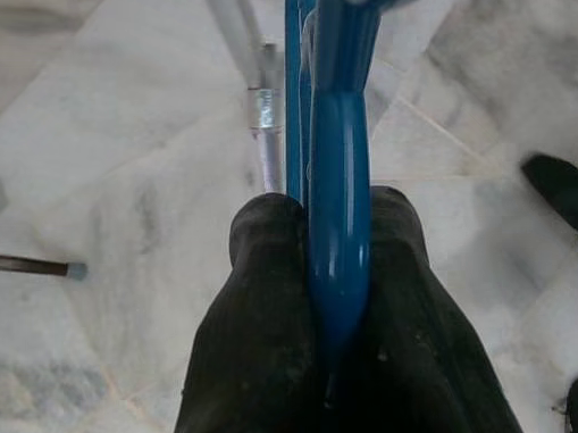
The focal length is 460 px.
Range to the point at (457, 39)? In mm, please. 721 mm
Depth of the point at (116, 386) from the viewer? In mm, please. 636 mm
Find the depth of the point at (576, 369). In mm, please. 620 mm
